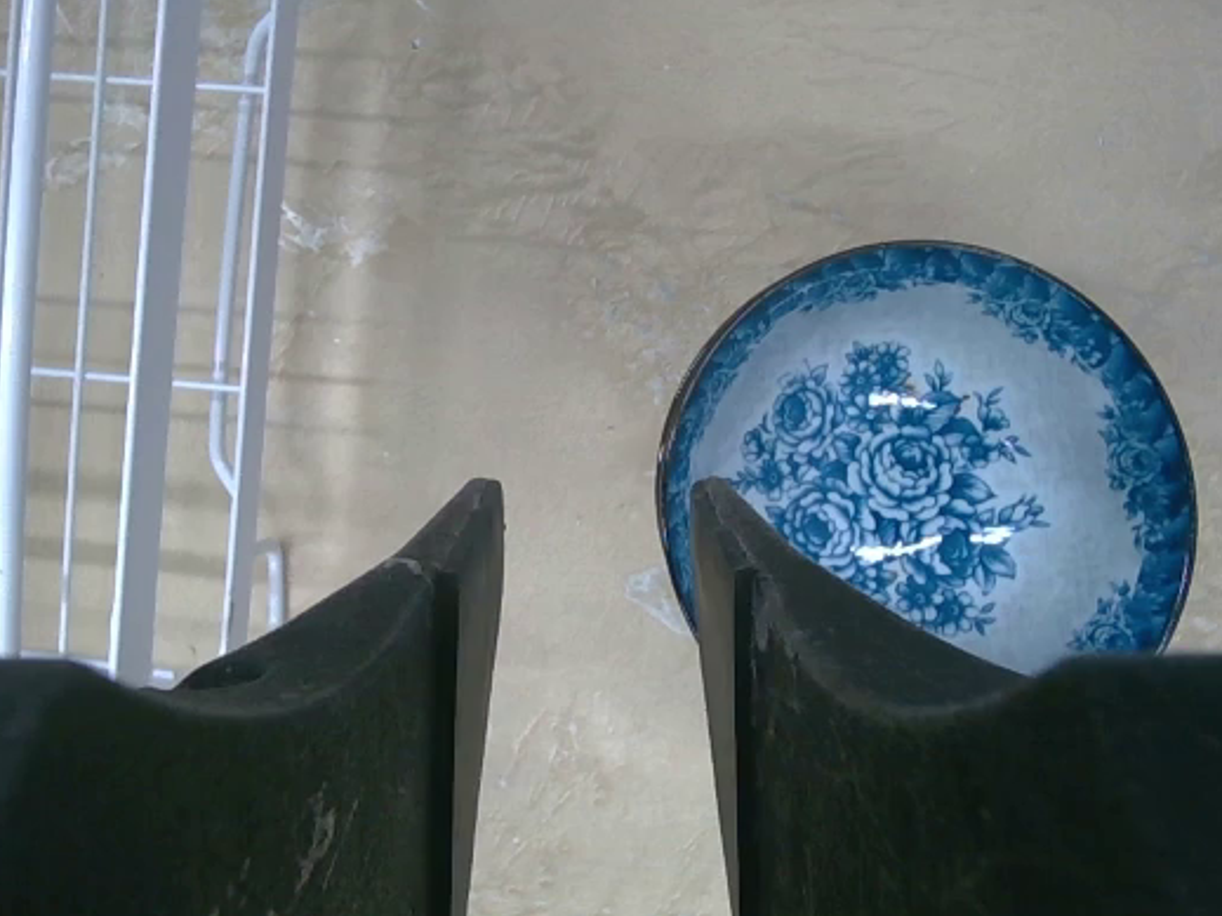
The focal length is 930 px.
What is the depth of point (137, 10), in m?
0.304
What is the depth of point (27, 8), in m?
0.161
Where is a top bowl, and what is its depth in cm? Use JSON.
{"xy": [950, 432], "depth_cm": 23.8}
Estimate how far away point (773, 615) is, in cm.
8.9
